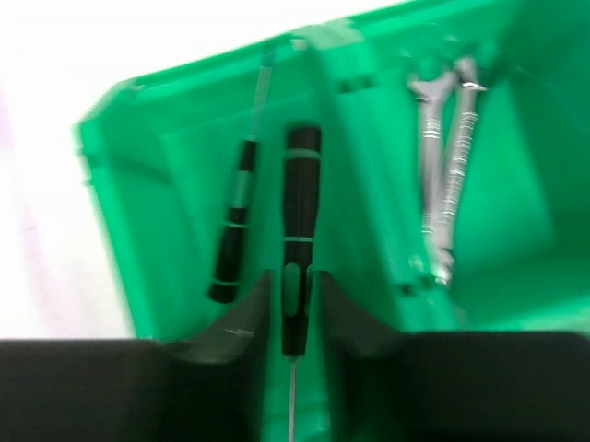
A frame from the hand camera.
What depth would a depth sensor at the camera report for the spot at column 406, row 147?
about 22.3 cm
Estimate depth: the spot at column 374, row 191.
about 14.8 cm
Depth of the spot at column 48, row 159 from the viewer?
about 22.9 cm
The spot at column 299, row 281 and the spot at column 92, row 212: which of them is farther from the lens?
the spot at column 92, row 212
